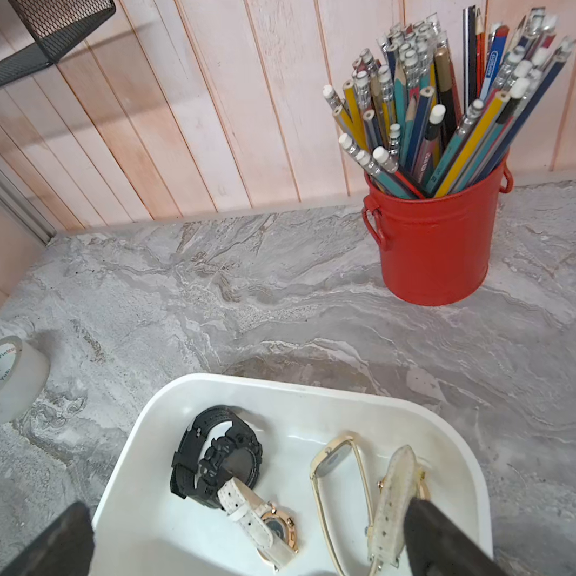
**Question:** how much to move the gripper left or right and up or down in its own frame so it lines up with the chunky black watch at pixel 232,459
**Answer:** left 1.7 centimeters and down 12.8 centimeters

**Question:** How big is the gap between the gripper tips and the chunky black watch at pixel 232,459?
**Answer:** roughly 19.1 centimeters

